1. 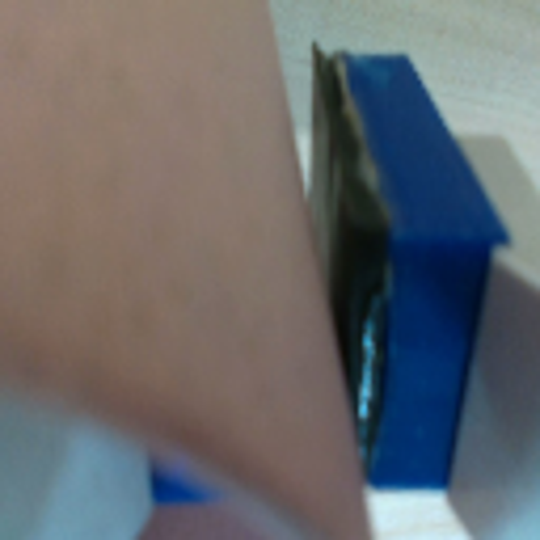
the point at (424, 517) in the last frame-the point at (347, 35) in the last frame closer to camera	point at (347, 35) in the last frame
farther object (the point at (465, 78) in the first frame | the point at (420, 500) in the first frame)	point at (420, 500) in the first frame
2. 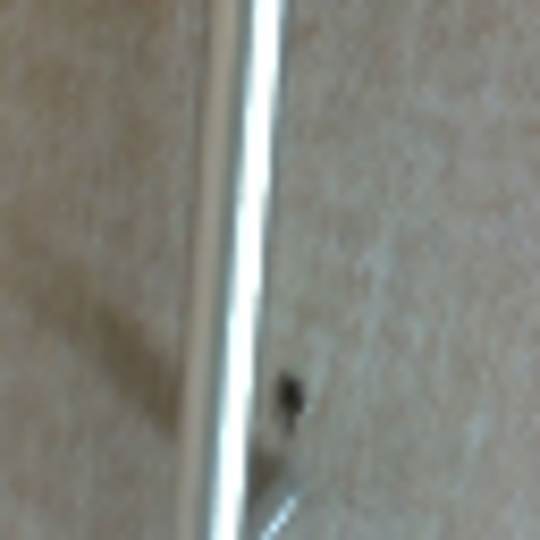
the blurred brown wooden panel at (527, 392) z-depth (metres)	0.171
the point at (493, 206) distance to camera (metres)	0.168
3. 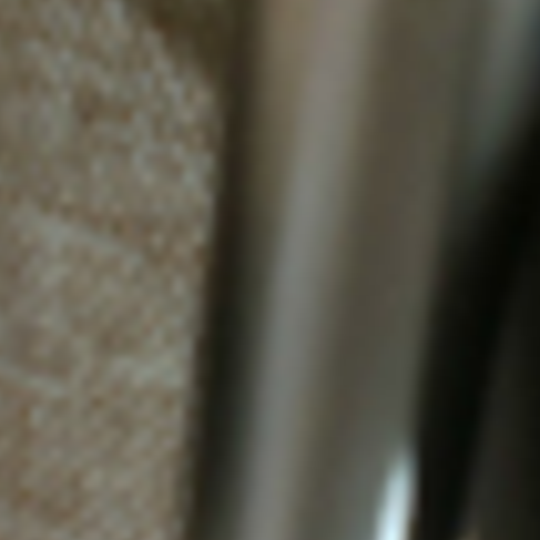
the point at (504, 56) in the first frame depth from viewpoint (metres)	0.151
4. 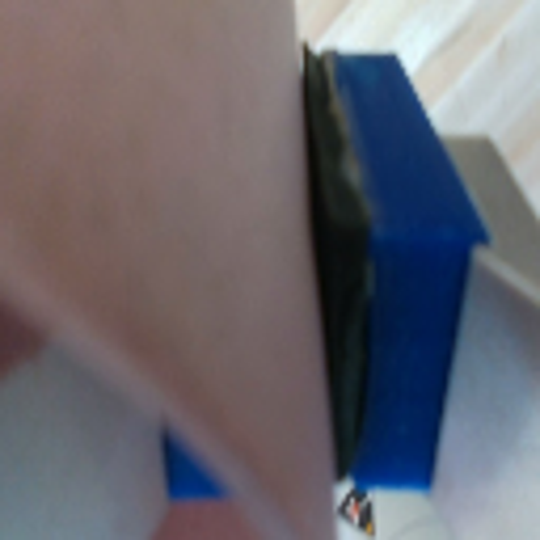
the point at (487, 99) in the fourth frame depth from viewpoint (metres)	0.453
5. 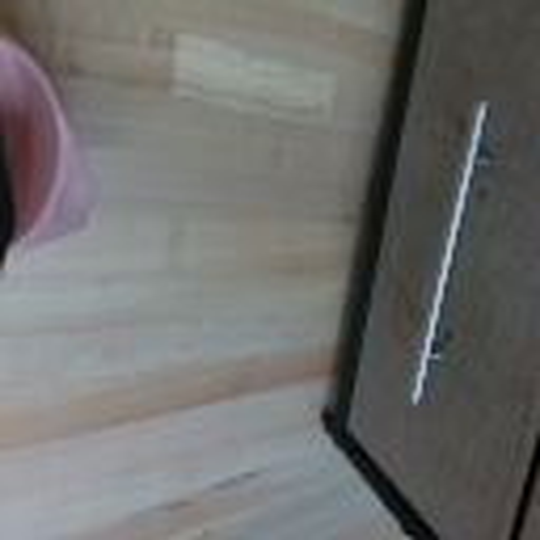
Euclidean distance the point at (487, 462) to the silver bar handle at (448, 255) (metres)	0.140
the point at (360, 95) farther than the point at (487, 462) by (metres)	0.097
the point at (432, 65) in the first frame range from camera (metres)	0.146
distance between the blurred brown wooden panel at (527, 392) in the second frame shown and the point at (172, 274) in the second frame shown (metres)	0.063
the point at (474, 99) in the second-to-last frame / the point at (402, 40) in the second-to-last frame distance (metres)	0.087
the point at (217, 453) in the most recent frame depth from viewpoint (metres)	0.553
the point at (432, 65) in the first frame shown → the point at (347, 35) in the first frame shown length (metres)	0.027
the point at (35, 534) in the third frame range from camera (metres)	0.224
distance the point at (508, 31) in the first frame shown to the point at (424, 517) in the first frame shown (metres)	0.240
